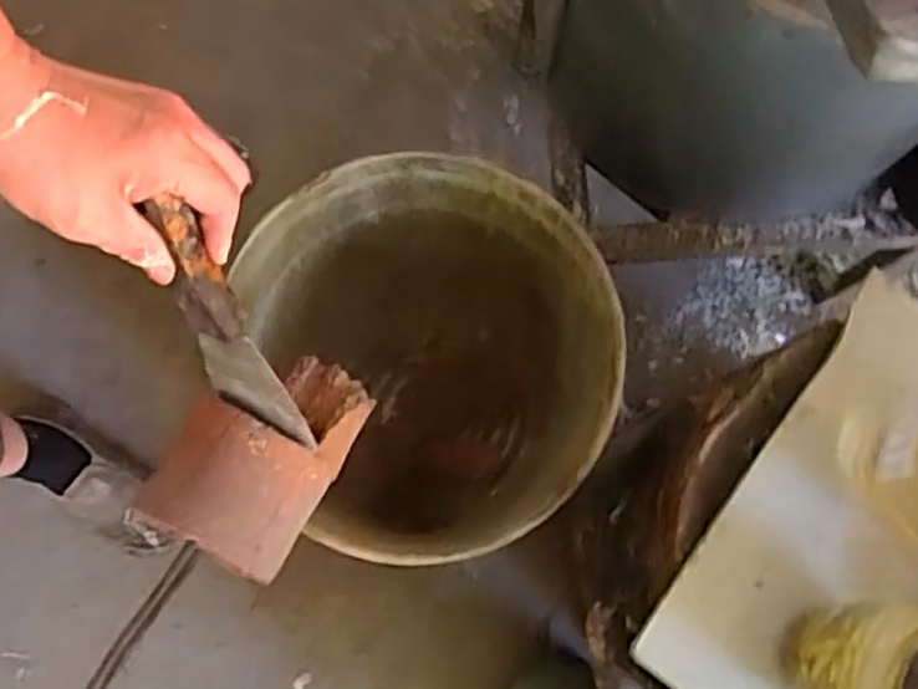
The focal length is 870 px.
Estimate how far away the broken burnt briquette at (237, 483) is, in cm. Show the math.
Opposite edges: (314, 356), (198, 548)
Actual span ~ 13.7 cm
Span in pixels = sqrt((314 - 198)**2 + (548 - 356)**2) = 224 px
Distance = focal length * actual span / span in pixels = 870 * 13.7 / 224 = 53.2 cm
